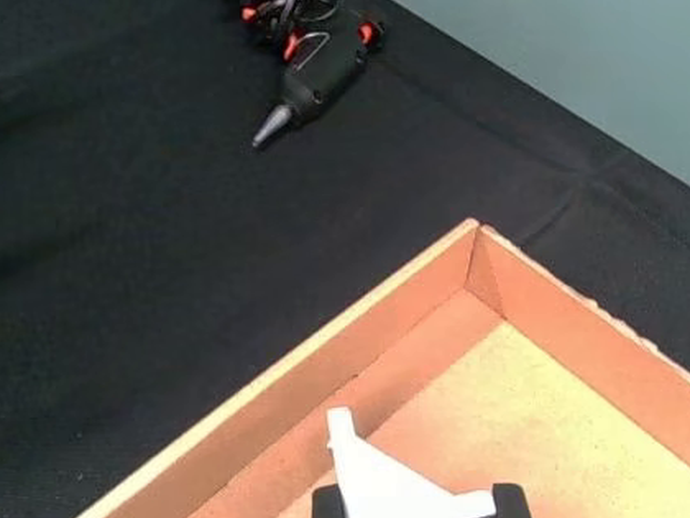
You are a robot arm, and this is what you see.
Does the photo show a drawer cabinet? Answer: no
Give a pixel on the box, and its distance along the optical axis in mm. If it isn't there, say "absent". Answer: (225, 453), 216 millimetres
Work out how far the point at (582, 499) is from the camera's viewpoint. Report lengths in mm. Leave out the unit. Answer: 226
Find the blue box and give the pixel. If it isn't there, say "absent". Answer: absent
